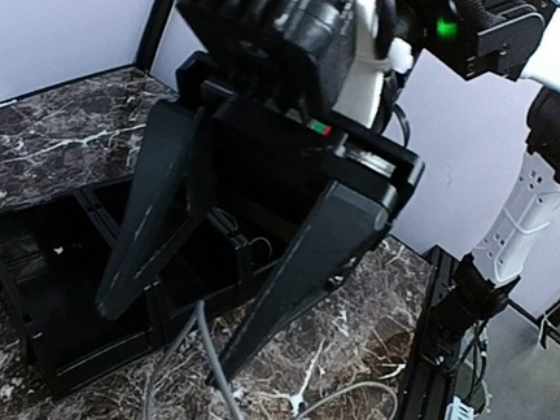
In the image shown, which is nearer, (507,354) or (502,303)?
(502,303)

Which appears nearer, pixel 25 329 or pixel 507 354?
pixel 25 329

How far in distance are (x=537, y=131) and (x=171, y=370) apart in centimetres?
43.9

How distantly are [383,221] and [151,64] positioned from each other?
0.892 m

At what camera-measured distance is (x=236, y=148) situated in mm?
164

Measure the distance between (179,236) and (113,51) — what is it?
2.543ft

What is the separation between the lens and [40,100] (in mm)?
633

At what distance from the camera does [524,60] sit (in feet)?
0.699

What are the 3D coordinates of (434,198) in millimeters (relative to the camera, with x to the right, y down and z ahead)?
(292, -22, 805)

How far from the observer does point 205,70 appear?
166 millimetres

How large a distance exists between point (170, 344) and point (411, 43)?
1.083 ft

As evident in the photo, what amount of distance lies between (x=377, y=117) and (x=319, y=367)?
376 mm

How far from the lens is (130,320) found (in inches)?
16.02

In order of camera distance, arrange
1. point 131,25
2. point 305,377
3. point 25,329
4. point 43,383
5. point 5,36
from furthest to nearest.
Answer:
point 131,25, point 5,36, point 305,377, point 43,383, point 25,329

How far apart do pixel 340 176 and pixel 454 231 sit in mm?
740

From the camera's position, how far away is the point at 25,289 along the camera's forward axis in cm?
39.2

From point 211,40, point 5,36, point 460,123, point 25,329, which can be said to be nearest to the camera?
point 211,40

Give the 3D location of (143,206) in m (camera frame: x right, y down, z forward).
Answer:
(-0.047, -0.001, 0.148)

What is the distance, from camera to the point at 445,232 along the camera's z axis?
0.824 metres

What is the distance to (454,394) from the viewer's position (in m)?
0.550

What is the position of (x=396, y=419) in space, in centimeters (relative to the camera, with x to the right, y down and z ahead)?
(14.2, 24.7, 48.0)

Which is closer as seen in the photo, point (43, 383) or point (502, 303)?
point (43, 383)

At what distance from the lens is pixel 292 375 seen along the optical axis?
46.9cm
